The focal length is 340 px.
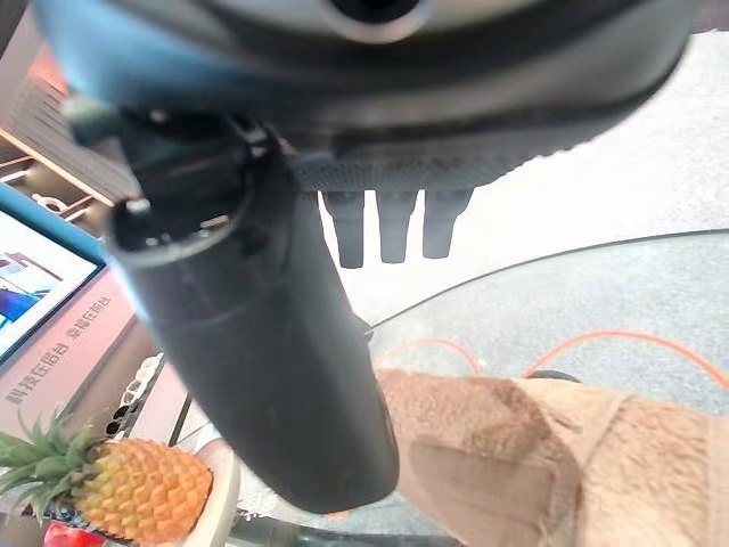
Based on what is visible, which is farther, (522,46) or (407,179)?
(407,179)

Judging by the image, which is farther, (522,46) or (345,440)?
(345,440)

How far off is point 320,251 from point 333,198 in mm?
45

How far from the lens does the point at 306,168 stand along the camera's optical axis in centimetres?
6.0

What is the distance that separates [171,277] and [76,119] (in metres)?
0.03

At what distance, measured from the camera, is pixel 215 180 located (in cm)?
5.3

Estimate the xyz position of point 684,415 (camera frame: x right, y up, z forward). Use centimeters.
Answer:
(12.2, -4.9, 12.9)

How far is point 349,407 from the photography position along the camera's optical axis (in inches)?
2.78

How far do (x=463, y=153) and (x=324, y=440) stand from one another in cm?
6.1

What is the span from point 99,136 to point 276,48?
2.9 centimetres

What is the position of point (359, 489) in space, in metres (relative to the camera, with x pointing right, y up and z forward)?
(-0.001, -0.047, 0.080)

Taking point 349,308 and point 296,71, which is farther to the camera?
point 349,308

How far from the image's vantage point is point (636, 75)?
4.8cm

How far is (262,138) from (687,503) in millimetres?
161

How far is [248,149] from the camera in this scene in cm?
5.4

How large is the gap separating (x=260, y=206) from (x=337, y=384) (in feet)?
0.12

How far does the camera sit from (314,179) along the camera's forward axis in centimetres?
6.4

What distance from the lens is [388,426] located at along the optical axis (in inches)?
3.35

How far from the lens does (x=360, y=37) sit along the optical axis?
0.04 metres

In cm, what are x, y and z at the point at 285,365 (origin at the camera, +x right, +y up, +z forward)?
(-1.4, -1.5, 6.3)

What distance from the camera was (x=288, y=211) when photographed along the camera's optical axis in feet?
0.19
